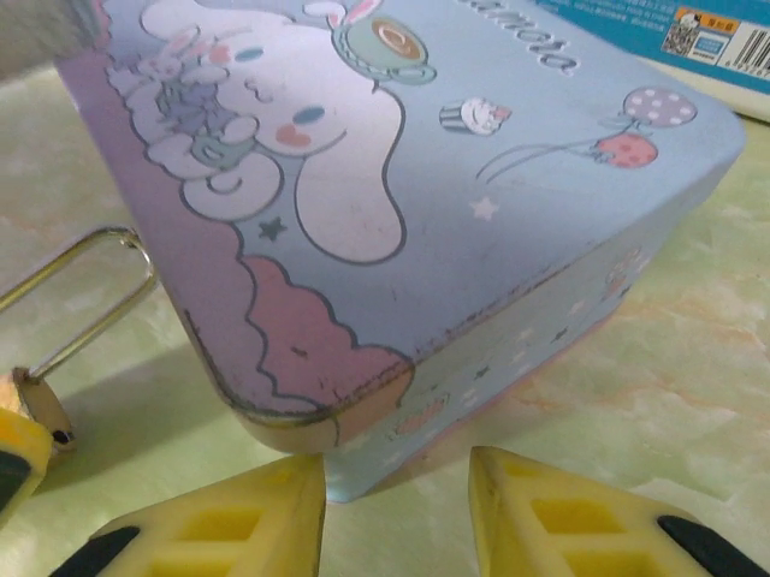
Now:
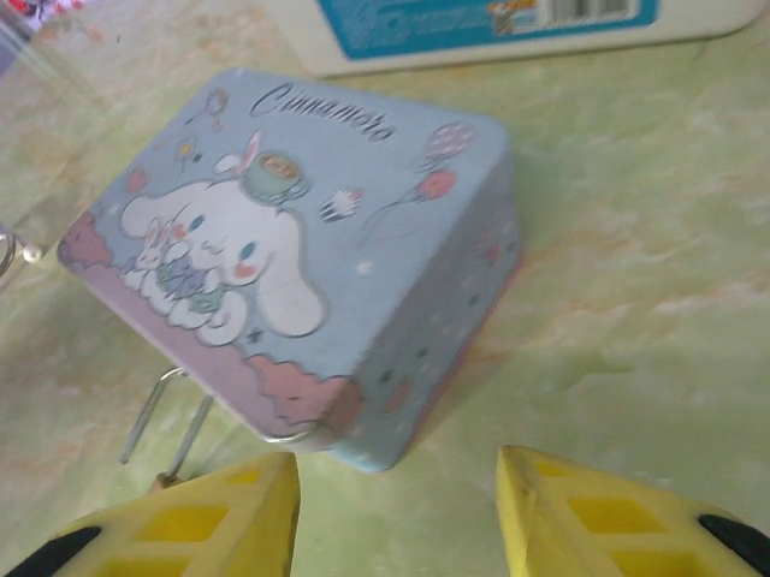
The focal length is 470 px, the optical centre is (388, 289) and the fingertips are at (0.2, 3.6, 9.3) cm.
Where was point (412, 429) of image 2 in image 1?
[399, 465]
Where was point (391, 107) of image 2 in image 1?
[579, 38]
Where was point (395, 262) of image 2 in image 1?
[537, 221]
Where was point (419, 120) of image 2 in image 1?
[618, 67]
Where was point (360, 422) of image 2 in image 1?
[368, 433]
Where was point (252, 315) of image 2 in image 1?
[280, 199]
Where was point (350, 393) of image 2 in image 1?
[396, 388]
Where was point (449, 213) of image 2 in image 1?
[638, 193]
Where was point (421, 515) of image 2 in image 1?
[381, 574]
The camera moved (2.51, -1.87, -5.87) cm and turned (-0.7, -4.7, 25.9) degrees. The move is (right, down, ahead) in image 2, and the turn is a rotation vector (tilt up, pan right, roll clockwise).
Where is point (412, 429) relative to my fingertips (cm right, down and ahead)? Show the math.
Match in image 1: (399, 465)
Lens distortion: small
With the camera's turn undone = (399, 465) rotated by (0.7, 4.7, -25.9) degrees = (512, 430)
Shift in x = 512 - 412 = 100 px
Pixels from centre = 512 - 388 = 124 px
Depth = (focal length × move right - pixels from centre × move ahead) / shift = (470 × 2.51 - 124 × (-5.87)) / 100 = (1179.7 - (-727.88)) / 100 = 1907.58 / 100 = 19.1 cm
Right of the camera = (x - centre x) × depth / focal length = (412 - 388) × 19.1 / 470 = 1.0 cm
Down from the camera = (y - centre y) × depth / focal length = (429 - 289) × 19.1 / 470 = 5.7 cm
From the fingertips = (right, down, depth) - fingertips = (1.0, 5.7, 19.1) - (0.2, 3.6, 9.3) = (0.8, 2.1, 9.8) cm
Would the fingertips close on that exact spot? no
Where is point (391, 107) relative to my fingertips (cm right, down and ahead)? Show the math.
Match in image 1: (579, 38)
Lens distortion: small
With the camera's turn undone = (579, 38) rotated by (0.7, 4.7, -25.9) degrees = (489, -45)
Shift in y = -45 - 107 = -152 px
Pixels from centre = -45 - 289 = -334 px
Depth = (focal length × move down - pixels from centre × move ahead) / shift = (470 × (-1.87) - (-334) × (-5.87)) / (-152) = (-878.9 - 1960.58) / (-152) = -2839.48 / (-152) = 18.7 cm
Right of the camera = (x - centre x) × depth / focal length = (391 - 388) × 18.7 / 470 = 0.1 cm
Down from the camera = (y - centre y) × depth / focal length = (107 - 289) × 18.7 / 470 = -7.2 cm
From the fingertips = (right, down, depth) - fingertips = (0.1, -7.2, 18.7) - (0.2, 3.6, 9.3) = (-0.1, -10.8, 9.4) cm
Would the fingertips close on that exact spot? no
